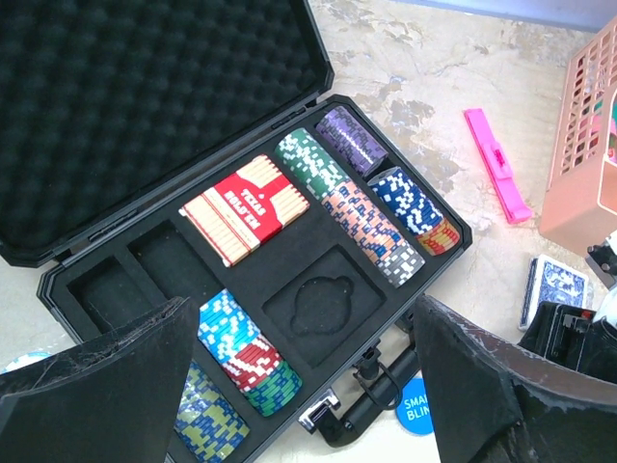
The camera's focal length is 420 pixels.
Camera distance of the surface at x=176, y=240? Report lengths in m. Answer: 0.369 meters
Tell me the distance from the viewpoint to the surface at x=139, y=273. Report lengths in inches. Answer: 13.1 inches
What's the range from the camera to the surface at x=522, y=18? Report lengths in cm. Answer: 63.3 centimeters
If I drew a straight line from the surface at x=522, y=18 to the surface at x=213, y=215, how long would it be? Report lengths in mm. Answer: 594 millimeters
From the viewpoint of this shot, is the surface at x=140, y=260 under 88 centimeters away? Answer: yes
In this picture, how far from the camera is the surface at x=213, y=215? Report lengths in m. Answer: 0.353 meters
